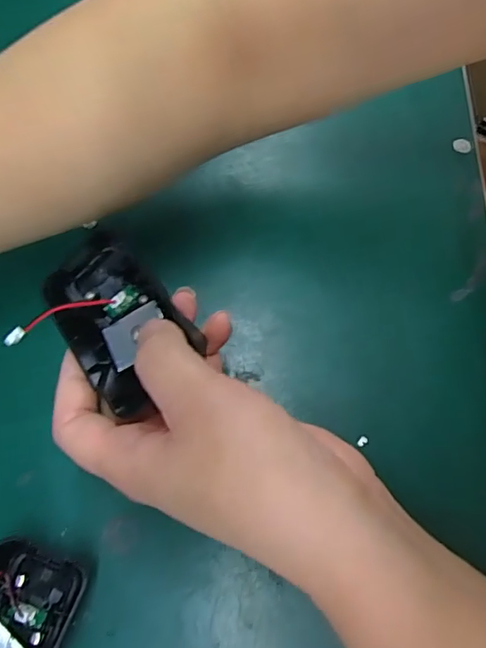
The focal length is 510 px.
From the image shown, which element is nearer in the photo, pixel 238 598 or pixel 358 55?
pixel 358 55

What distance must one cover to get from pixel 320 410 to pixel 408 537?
0.311 ft

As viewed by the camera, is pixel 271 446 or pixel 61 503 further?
pixel 61 503

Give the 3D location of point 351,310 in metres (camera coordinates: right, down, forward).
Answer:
(0.058, -0.007, 0.270)

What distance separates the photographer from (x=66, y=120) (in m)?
0.193

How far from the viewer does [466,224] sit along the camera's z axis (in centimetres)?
28.7

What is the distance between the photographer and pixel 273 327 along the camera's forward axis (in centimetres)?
26.6

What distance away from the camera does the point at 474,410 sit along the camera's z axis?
0.252m

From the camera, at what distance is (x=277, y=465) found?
0.475ft

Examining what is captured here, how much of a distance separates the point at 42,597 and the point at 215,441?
5.06 inches

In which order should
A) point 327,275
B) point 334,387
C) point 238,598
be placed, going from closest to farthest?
point 238,598 < point 334,387 < point 327,275

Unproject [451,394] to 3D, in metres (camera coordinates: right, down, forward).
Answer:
(0.104, 0.035, 0.252)

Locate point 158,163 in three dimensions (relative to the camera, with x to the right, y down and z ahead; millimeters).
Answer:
(-36, -69, 218)

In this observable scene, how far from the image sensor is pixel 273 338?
26.3cm

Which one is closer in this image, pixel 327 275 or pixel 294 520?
pixel 294 520

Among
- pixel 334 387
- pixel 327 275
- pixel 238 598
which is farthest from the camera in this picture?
pixel 327 275

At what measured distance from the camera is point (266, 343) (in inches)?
10.32

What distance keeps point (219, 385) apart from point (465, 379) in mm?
155

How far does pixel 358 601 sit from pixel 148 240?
21.1 cm

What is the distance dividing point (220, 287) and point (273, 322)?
0.116ft

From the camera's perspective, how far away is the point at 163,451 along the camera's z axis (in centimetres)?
16.2

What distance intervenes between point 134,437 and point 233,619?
0.104m

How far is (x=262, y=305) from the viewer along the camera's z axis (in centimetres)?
27.1
